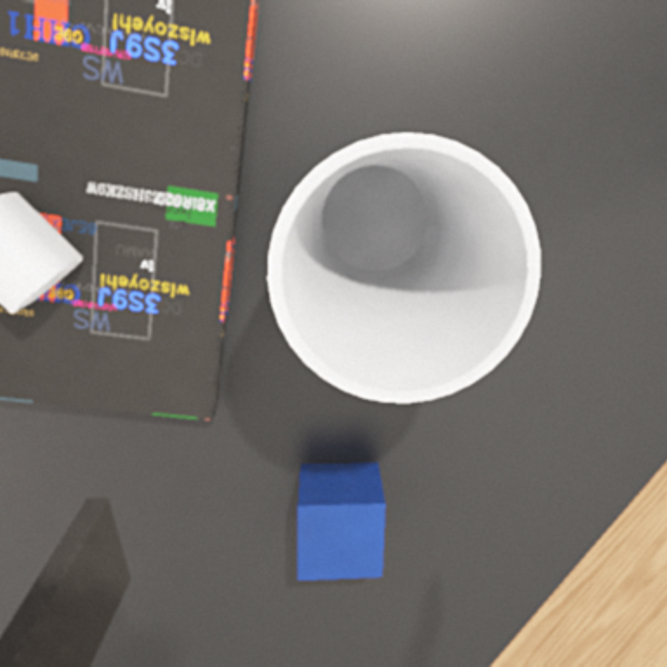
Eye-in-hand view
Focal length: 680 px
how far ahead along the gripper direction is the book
152 millimeters

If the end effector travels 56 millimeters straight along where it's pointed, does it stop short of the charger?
Yes

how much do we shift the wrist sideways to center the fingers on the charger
127 millimeters to the left

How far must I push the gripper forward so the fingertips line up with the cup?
162 millimeters

